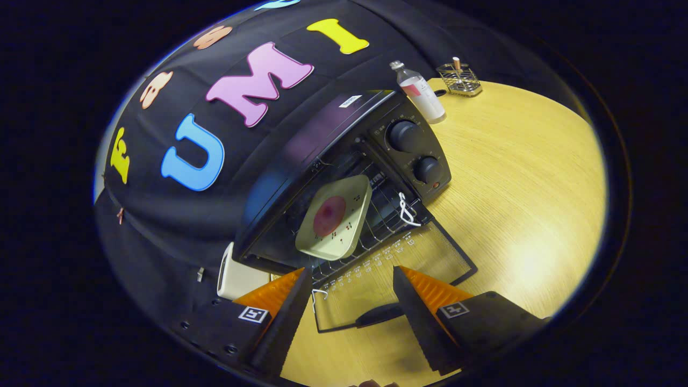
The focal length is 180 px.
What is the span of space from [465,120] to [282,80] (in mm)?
623

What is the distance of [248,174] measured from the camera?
0.633 m

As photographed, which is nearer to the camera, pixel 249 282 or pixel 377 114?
pixel 377 114

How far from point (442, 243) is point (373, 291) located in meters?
0.138

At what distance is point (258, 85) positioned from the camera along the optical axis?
0.452 meters

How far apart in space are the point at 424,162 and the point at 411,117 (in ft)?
0.202

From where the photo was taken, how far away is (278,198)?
171 mm

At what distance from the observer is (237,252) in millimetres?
199

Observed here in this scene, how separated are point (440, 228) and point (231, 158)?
2.412 feet

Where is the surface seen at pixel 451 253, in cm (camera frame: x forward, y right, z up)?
(20.1, 14.0, -8.3)

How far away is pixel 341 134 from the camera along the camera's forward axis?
0.489ft

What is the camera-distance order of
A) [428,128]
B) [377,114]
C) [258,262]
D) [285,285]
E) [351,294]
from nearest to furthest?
[285,285] < [377,114] < [428,128] < [258,262] < [351,294]

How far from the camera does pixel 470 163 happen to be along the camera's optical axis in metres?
0.242

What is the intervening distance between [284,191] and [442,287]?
168 mm

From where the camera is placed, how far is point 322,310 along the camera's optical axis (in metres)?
0.287

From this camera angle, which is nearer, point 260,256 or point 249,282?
point 260,256

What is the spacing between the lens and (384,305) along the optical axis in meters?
0.220

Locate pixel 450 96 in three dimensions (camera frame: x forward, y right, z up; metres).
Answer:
(0.356, 0.293, 0.345)

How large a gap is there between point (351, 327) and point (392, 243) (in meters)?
0.187

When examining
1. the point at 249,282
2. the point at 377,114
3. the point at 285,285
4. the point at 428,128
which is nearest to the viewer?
the point at 285,285

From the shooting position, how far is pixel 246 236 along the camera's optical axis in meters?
0.192

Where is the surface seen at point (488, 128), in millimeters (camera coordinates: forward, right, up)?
(233, 274, 161)

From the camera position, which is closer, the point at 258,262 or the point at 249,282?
the point at 258,262
